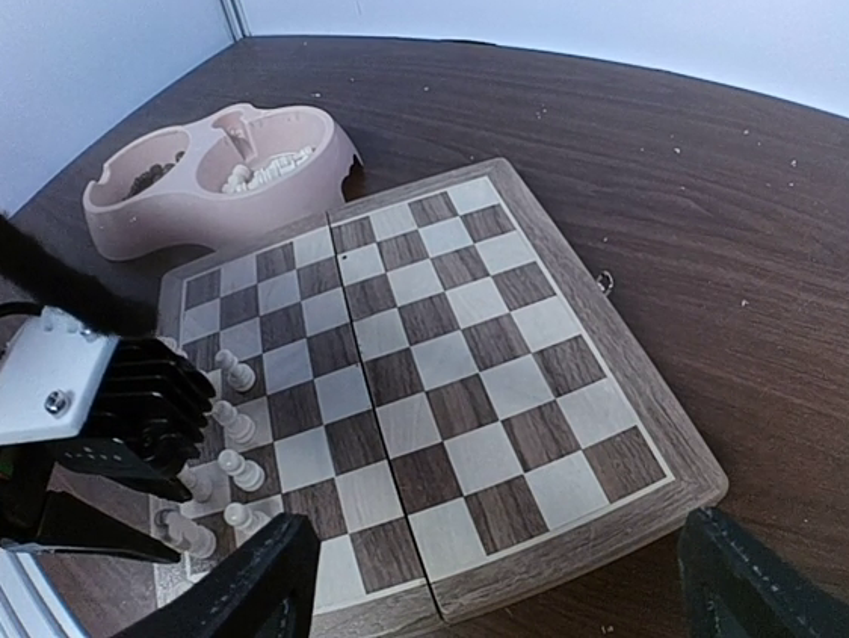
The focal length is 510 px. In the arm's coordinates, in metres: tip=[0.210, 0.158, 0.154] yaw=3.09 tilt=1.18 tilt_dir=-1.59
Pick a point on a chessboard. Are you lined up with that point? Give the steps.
Chessboard: pixel (478, 440)
Spot straight below the gripper: (528, 614)
Error right in the picture ≈ -0.020 m
Error up in the picture ≈ 0.082 m
Picture right, in the arm's axes = (cos(yaw), sin(yaw)) = (cos(3.09), sin(3.09)) = (-0.999, 0.052)
Picture up, in the arm's axes = (-sin(yaw), cos(yaw)) = (-0.052, -0.999)
Move = error right × picture right + error up × picture up = -0.020 × (-0.999, 0.052) + 0.082 × (-0.052, -0.999) = (0.016, -0.083) m
Goal = tip + move = (0.210, 0.158) + (0.016, -0.083) = (0.226, 0.075) m
Distance to move = √(0.016² + (-0.083)²) = 0.085 m
Lined up (within 0.02 m)? 0.085 ≥ 0.02, so no
